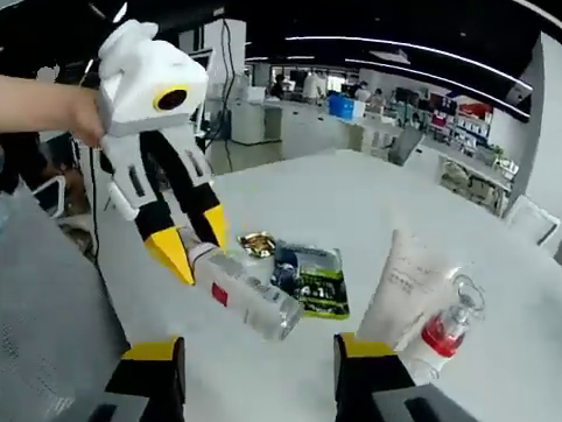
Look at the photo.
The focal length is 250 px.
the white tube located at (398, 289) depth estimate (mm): 177
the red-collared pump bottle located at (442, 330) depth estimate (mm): 145
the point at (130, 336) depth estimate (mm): 231
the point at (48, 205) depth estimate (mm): 943
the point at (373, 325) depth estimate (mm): 198
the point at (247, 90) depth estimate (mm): 3332
